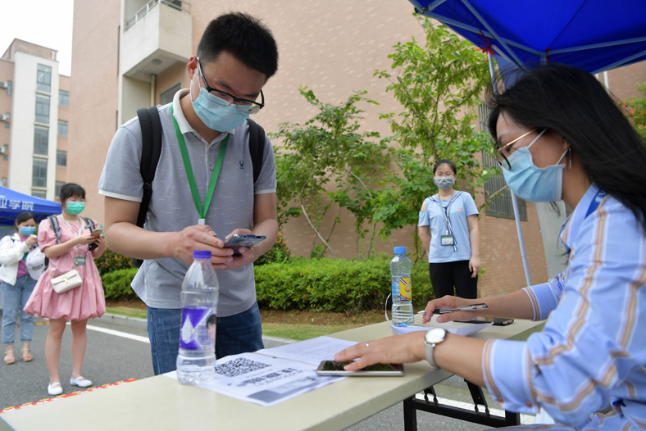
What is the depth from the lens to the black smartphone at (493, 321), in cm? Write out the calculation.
Edges: (462, 322), (513, 322)
Physical size across the view: about 24.2 cm
Size in pixels = 513 - 462 = 51 px
Focal length: about 420 px
Distance from the camera = focal length * physical size / size in pixels = 420 * 24.2 / 51 = 199.3 cm
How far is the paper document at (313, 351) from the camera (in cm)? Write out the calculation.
Edges: (257, 352), (357, 342)
Physical size across the view: about 37.8 cm
Size in pixels = sqrt((357 - 257)^2 + (352 - 342)^2) = 100 px
Distance from the camera = focal length * physical size / size in pixels = 420 * 37.8 / 100 = 158.8 cm
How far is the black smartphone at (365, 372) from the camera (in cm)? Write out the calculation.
Edges: (317, 367), (404, 370)
Physical size across the view: about 25.8 cm
Size in pixels = sqrt((404 - 317)^2 + (370 - 367)^2) = 87 px
Distance from the camera = focal length * physical size / size in pixels = 420 * 25.8 / 87 = 124.6 cm
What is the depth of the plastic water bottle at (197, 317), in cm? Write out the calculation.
Edges: (200, 250), (194, 384)
Physical size across the view: about 38.6 cm
Size in pixels = sqrt((200 - 194)^2 + (384 - 250)^2) = 134 px
Distance from the camera = focal length * physical size / size in pixels = 420 * 38.6 / 134 = 121.0 cm
